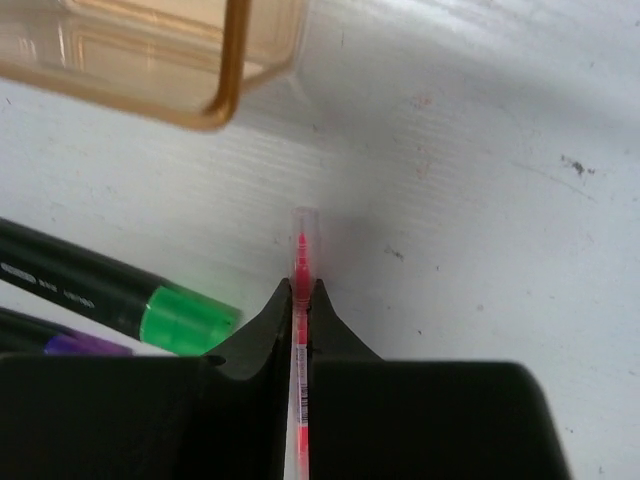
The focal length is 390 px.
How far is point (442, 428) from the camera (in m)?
0.030
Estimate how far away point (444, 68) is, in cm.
11.0
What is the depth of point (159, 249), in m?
0.150
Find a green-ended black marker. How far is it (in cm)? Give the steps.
Location: (165, 315)
Edges: (97, 321), (121, 263)
Span in the image = √((121 - 97)² + (321 - 263)²) = 63 px
Actual span ≈ 2.4 cm
Depth = focal length × actual span / span in the image = 390 × 2.4 / 63 = 14.9 cm
